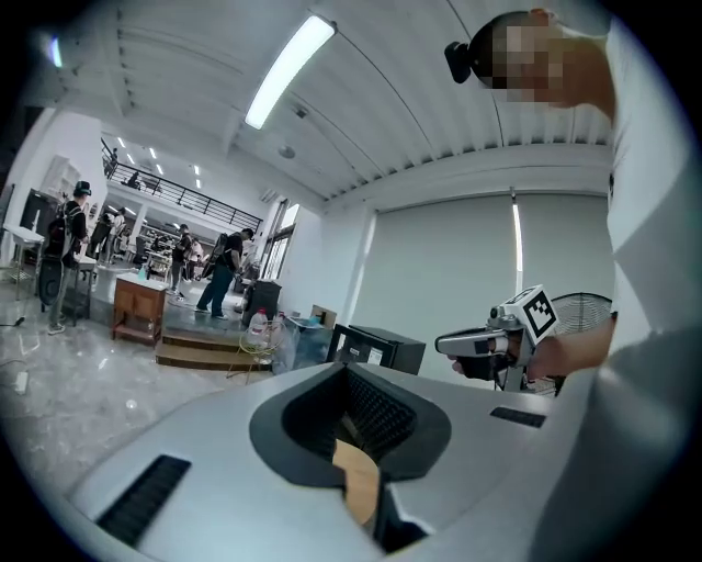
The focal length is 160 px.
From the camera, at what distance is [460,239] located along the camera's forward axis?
58.27 inches

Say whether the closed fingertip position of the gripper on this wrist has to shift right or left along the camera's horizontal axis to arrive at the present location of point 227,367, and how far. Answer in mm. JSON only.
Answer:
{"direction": "left", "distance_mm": 1458}

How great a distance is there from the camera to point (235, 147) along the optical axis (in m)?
1.769

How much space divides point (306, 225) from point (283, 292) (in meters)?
1.568

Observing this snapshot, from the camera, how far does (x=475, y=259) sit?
1.339m

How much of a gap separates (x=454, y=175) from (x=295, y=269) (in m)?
3.066

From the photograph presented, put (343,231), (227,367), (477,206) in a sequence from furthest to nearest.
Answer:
(343,231) → (227,367) → (477,206)

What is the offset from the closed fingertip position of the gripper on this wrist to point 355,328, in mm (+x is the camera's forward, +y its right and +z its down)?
(843, 37, 238)

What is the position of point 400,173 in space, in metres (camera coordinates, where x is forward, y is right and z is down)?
(1.844, 0.669, -1.345)

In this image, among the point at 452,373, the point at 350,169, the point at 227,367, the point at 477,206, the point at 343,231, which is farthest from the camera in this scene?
the point at 343,231

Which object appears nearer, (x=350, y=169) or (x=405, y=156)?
(x=405, y=156)

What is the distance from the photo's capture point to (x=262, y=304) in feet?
9.051

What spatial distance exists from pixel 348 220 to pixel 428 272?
1499 mm

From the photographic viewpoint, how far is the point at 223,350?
182.7 cm

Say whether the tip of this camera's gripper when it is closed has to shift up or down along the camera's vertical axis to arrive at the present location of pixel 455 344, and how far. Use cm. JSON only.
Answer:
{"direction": "down", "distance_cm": 4.6}

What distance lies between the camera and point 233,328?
2381 millimetres

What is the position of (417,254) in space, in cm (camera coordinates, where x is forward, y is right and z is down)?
(178.6, 78.4, -29.0)

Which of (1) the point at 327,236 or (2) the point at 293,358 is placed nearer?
(2) the point at 293,358

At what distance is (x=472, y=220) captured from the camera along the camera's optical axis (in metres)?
1.424

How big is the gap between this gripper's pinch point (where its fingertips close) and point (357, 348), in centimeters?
80.1

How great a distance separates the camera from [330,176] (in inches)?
89.72

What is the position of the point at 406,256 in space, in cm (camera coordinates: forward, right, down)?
(188.0, 68.5, -27.6)

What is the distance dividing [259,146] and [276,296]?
8.175ft

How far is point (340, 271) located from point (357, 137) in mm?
1693

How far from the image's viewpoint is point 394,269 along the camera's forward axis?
1951 mm

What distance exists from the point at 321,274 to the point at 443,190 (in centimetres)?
205.3

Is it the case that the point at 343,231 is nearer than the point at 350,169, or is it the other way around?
the point at 350,169
